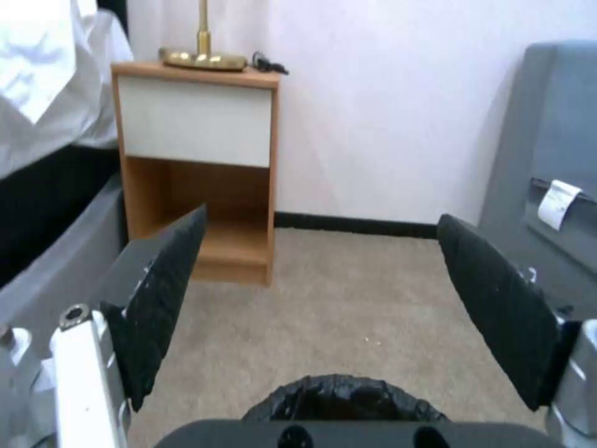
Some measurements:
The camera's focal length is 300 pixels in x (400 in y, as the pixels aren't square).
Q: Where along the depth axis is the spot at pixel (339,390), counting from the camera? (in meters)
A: 0.305 metres
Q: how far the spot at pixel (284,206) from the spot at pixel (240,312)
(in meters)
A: 0.443 metres
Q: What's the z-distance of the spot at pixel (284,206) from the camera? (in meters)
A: 1.173 metres
